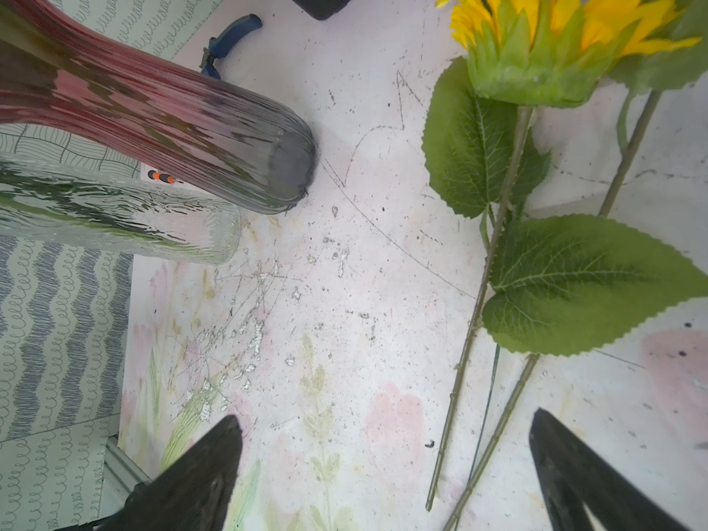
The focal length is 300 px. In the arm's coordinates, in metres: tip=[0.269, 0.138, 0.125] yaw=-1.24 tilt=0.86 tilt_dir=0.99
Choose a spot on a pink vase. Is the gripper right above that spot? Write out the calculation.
Pink vase: at (46, 72)
Spot straight below the gripper: (489, 376)
Error right in the image ≈ -0.176 m
Error up in the image ≈ 0.155 m
Image right, in the arm's axes = (cos(yaw), sin(yaw)) = (cos(-1.24), sin(-1.24)) = (0.325, -0.946)
Image up, in the arm's axes = (-sin(yaw), cos(yaw)) = (0.946, 0.325)
Move = error right × image right + error up × image up = -0.176 × (0.325, -0.946) + 0.155 × (0.946, 0.325) = (0.089, 0.217) m
Target = tip + move = (0.269, 0.138) + (0.089, 0.217) = (0.358, 0.355) m
Length of the move = √(0.089² + 0.217²) = 0.235 m
Lined up (within 0.02 m)? 0.235 ≥ 0.02, so no
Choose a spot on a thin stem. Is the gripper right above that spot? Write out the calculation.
Thin stem: at (509, 179)
Spot straight below the gripper: (489, 376)
Error right in the image ≈ 0.025 m
Error up in the image ≈ 0.103 m
Image right, in the arm's axes = (cos(yaw), sin(yaw)) = (cos(-1.24), sin(-1.24)) = (0.325, -0.946)
Image up, in the arm's axes = (-sin(yaw), cos(yaw)) = (0.946, 0.325)
Move = error right × image right + error up × image up = 0.025 × (0.325, -0.946) + 0.103 × (0.946, 0.325) = (0.106, 0.010) m
Target = tip + move = (0.269, 0.138) + (0.106, 0.010) = (0.375, 0.148) m
Length of the move = √(0.106² + 0.010²) = 0.106 m
Lined up (within 0.02 m)? 0.106 ≥ 0.02, so no
